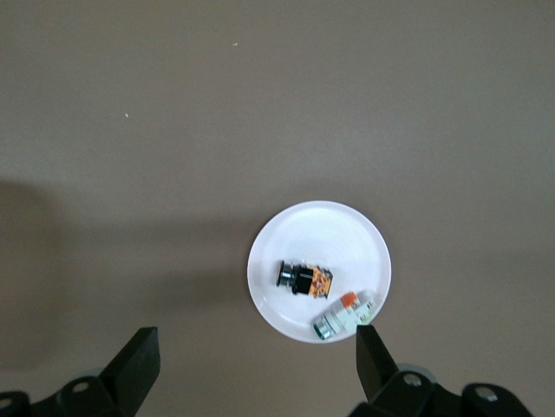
Operator: What is the depth value of the spot at [107, 13]?
Robot: About 0.427 meters
Operator: Estimate, in the real 3D scene, the distance from the spot at [140, 279] to the spot at [86, 359].
Robot: About 0.137 meters
Operator: Compute the depth of the spot at [360, 241] in camera coordinates.
Robot: About 0.440 meters
